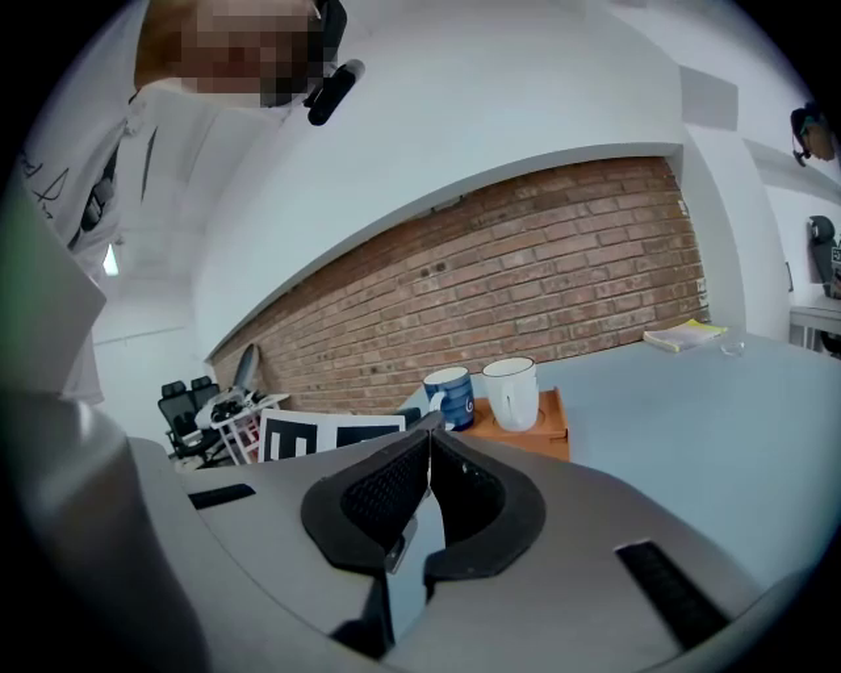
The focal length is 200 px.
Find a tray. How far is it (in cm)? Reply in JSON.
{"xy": [547, 438], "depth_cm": 22.3}
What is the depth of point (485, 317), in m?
0.710
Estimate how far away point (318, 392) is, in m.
1.166
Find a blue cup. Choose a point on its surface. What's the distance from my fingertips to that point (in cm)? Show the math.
Where the fingertips would meet: at (415, 430), depth ≈ 10.7 cm
Blue cup: at (448, 389), depth ≈ 29.4 cm
Forward = object depth − fingertip depth = 29.4 − 10.7 = 18.7 cm
Right of the fingertips ≈ 3.8 cm
Down from the fingertips ≈ 2.6 cm
Distance = √(forward² + right² + down²) = √(18.7² + 3.8² + 2.6²) = 19.3 cm
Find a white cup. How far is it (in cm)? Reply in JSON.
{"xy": [509, 379], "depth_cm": 24.1}
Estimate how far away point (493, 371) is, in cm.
29.7
